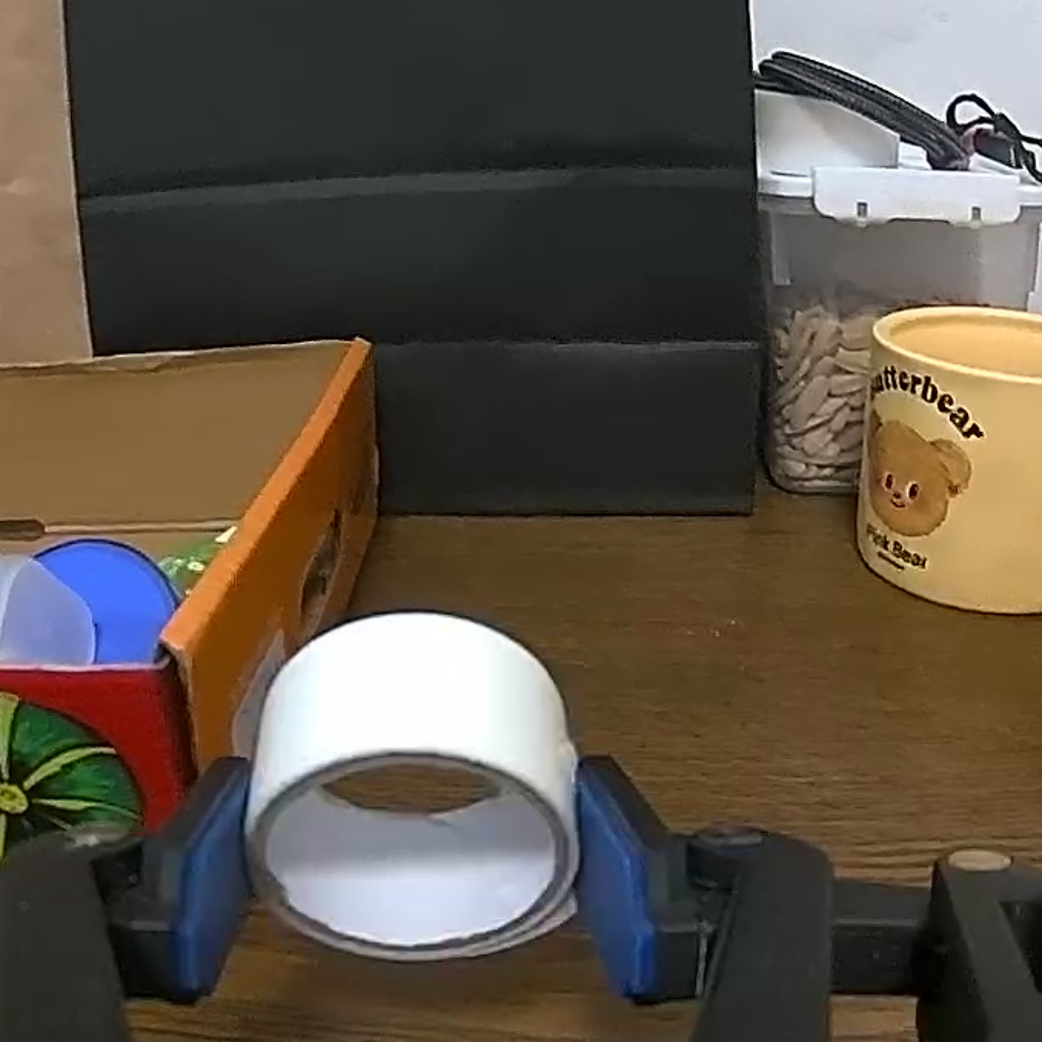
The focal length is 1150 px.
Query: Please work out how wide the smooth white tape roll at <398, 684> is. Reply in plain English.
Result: The breadth of the smooth white tape roll at <398, 684> is about 3.8 centimeters.
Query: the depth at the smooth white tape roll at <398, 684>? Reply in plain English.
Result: Looking through the camera, the smooth white tape roll at <398, 684> is about 13.3 centimeters away.
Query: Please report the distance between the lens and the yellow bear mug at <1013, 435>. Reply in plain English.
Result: Measured from the camera, the yellow bear mug at <1013, 435> is 30.6 centimeters away.
